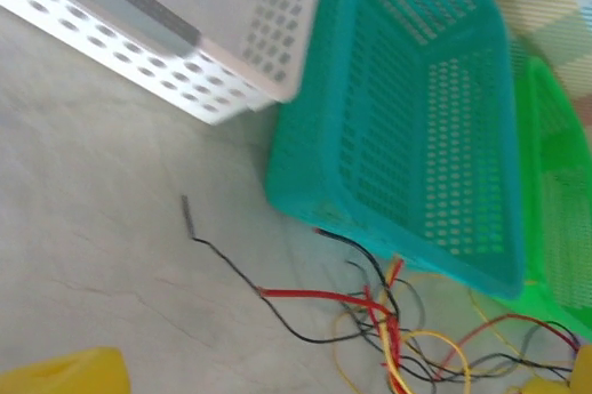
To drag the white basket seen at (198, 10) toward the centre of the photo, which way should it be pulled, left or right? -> right
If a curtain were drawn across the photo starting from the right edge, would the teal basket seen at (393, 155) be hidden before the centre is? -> yes
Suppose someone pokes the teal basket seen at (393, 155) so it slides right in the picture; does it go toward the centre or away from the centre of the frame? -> away from the centre
